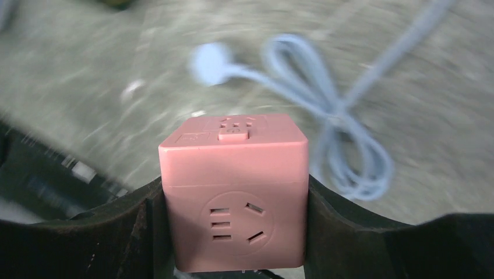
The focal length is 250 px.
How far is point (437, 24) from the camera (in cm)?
21.0
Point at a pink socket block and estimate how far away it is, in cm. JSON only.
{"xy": [233, 158], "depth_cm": 9.5}
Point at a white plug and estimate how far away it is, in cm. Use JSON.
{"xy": [211, 62], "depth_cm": 22.1}
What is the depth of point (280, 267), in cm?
11.0
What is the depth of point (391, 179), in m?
0.249
